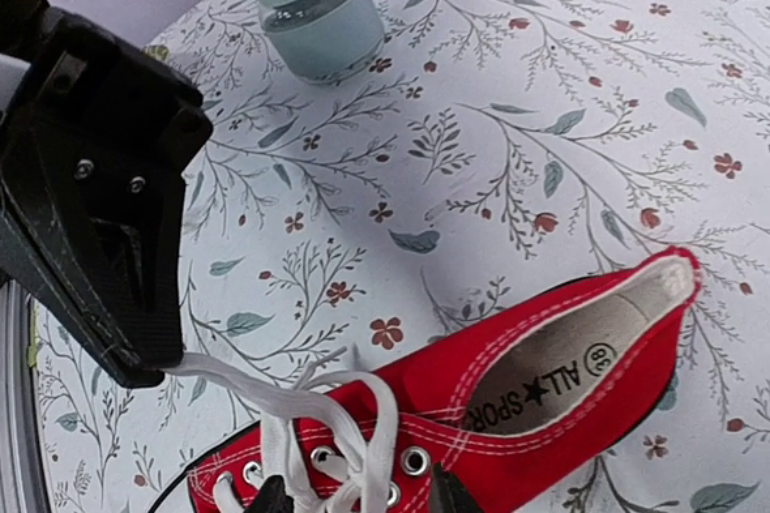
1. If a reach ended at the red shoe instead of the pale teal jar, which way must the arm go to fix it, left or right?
left
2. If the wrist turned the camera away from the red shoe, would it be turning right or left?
left
